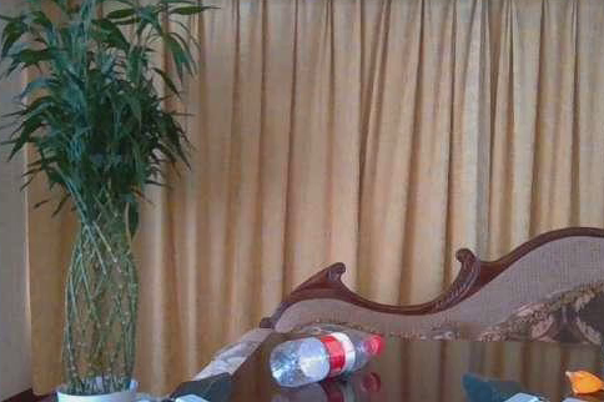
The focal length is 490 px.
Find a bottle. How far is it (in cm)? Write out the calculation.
Location: (305, 361)
Edges: (323, 335), (330, 376)
Span in pixels = √((330 - 323)² + (376 - 335)²) = 42 px
True span ≈ 5.8 cm
Distance from the camera = focal length · true span / span in pixels = 490 · 5.8 / 42 = 67.7 cm
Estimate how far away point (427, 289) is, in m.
2.674
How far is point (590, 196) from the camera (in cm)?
264.0
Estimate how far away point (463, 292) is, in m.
2.166
